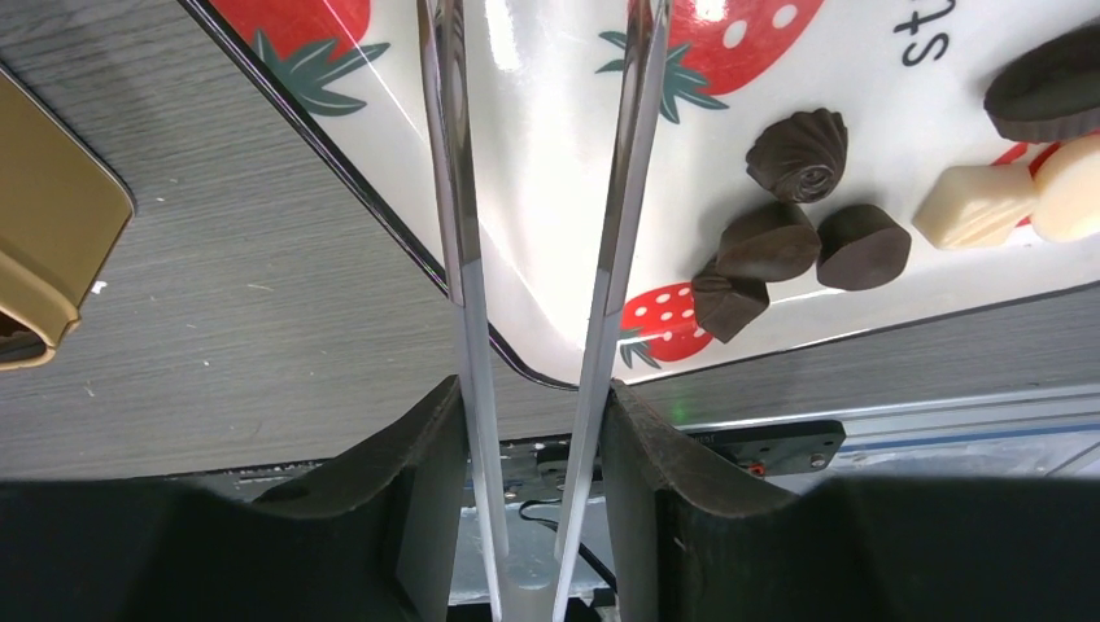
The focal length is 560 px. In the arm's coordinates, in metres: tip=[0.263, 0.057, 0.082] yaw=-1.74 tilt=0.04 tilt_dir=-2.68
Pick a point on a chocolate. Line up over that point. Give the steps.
Chocolate: pixel (795, 158)
Where the gripper would land: (528, 206)
Error right in the image ≈ 0.079 m
Error up in the image ≈ 0.028 m
Image right, in the arm's axes = (cos(yaw), sin(yaw)) = (cos(-1.74), sin(-1.74)) = (-0.168, -0.986)
Image up, in the arm's axes = (-sin(yaw), cos(yaw)) = (0.986, -0.168)
Move = error right × image right + error up × image up = 0.079 × (-0.168, -0.986) + 0.028 × (0.986, -0.168) = (0.014, -0.083) m
Target = tip + move = (0.263, 0.057) + (0.014, -0.083) = (0.277, -0.026) m
Distance to move = √(0.014² + (-0.083)²) = 0.084 m
Lined up before the move (within 0.02 m)? 0.084 ≥ 0.02, so no
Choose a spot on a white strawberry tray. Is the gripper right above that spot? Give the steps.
White strawberry tray: pixel (891, 61)
Where the gripper would land: (528, 206)
Error right in the image ≈ 0.102 m
Error up in the image ≈ 0.052 m
Image right, in the arm's axes = (cos(yaw), sin(yaw)) = (cos(-1.74), sin(-1.74)) = (-0.168, -0.986)
Image up, in the arm's axes = (-sin(yaw), cos(yaw)) = (0.986, -0.168)
Move = error right × image right + error up × image up = 0.102 × (-0.168, -0.986) + 0.052 × (0.986, -0.168) = (0.034, -0.109) m
Target = tip + move = (0.263, 0.057) + (0.034, -0.109) = (0.297, -0.052) m
Distance to move = √(0.034² + (-0.109)²) = 0.114 m
Lined up (within 0.02 m)? 0.114 ≥ 0.02, so no
